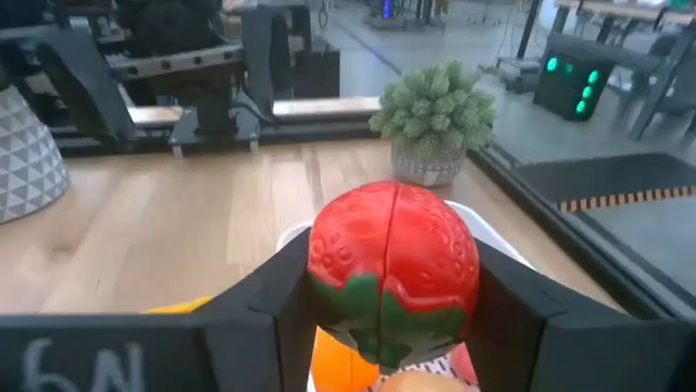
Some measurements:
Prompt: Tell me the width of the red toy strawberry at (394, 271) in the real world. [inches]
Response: approx. 1.5 inches

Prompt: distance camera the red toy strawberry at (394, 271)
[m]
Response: approx. 0.071 meters

